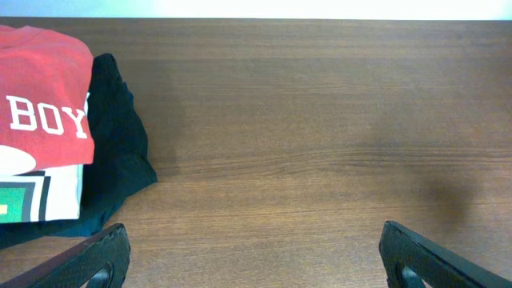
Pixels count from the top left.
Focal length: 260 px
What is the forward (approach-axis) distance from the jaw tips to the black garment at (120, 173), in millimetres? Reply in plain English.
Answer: The approach-axis offset between the TCP and the black garment at (120, 173) is 215 mm.
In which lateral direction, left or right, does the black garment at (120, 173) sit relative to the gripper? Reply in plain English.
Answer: The lateral correction needed for the black garment at (120, 173) is to the left.
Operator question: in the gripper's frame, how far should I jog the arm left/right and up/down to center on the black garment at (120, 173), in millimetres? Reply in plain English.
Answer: To center the black garment at (120, 173) on the tool axis, the gripper moves 178 mm to the left and 110 mm down.
